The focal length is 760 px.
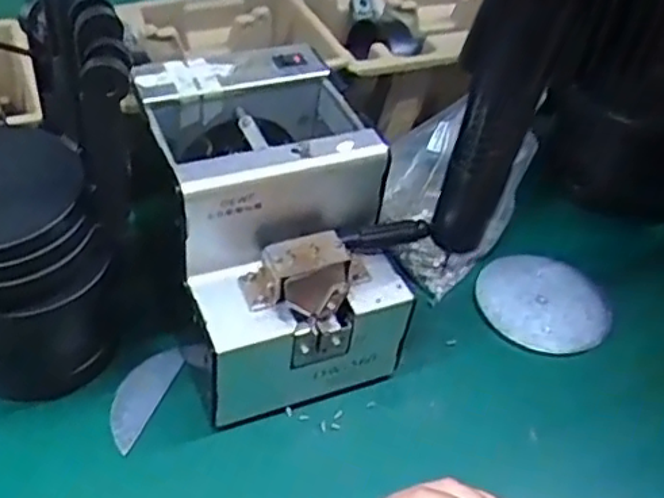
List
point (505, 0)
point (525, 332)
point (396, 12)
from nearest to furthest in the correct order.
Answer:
point (505, 0) → point (525, 332) → point (396, 12)

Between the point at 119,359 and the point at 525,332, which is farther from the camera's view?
the point at 525,332

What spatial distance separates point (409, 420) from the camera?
48.6 cm

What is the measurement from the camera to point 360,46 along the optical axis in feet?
2.155

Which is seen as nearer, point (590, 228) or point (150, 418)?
point (150, 418)

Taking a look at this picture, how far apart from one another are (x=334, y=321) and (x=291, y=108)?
0.144 meters

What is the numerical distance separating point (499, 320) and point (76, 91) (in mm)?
325

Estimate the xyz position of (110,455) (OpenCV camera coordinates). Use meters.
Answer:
(-0.130, 0.121, 0.438)

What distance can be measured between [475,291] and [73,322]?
0.928ft

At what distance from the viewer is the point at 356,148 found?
17.04 inches

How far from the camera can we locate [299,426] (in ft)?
1.534

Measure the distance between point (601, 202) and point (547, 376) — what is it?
183mm

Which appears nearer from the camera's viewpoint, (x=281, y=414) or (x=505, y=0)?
(x=505, y=0)

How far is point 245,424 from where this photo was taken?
1.513 feet

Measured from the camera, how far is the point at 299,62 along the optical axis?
48.1cm

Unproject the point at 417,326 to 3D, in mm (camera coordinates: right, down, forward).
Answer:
(59, 54, 533)

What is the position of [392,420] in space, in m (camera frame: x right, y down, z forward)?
(0.039, 0.109, 0.483)

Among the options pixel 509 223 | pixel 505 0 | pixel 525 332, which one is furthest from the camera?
pixel 509 223

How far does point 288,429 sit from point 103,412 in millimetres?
113

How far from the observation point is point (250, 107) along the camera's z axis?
18.68 inches

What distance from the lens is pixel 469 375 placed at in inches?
20.26

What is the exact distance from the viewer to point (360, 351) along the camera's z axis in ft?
1.515

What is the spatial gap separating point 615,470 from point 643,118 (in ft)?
0.780
